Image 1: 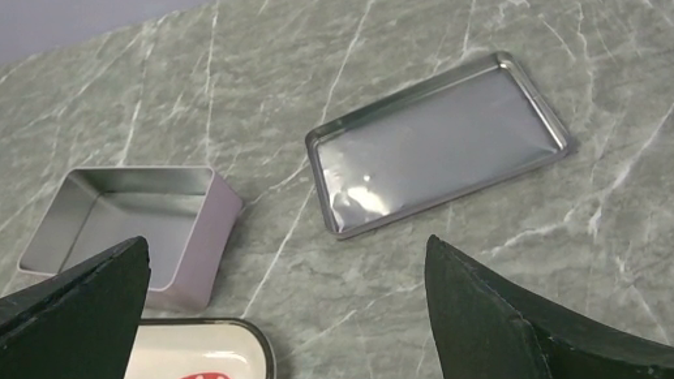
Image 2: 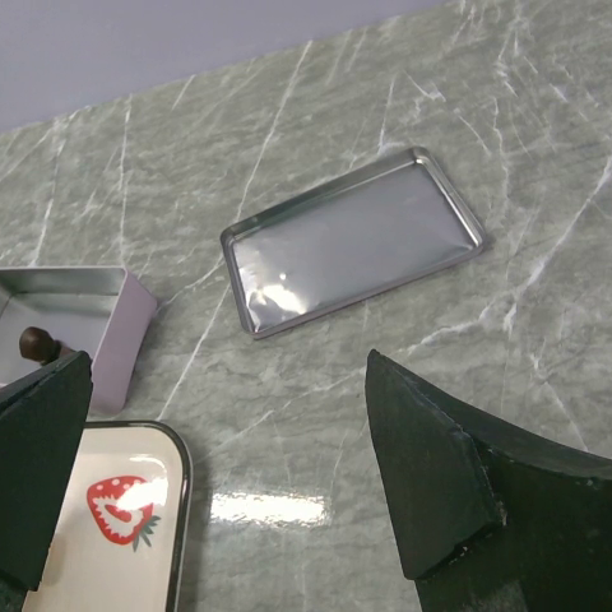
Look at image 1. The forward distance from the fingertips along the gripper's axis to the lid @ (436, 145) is 217 millimetres.
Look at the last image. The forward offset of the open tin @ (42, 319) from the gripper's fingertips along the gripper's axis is 223 millimetres.
